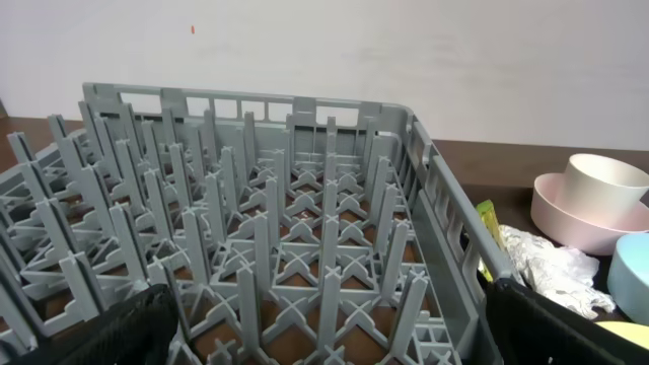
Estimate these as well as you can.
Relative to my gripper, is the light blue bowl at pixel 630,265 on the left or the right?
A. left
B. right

B. right

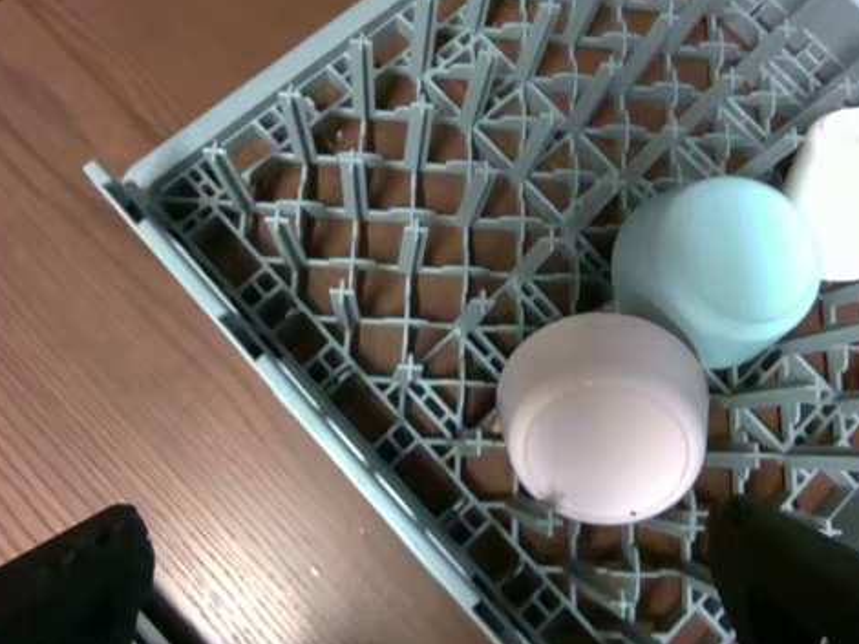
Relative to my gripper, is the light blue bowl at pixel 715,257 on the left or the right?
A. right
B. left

A. right

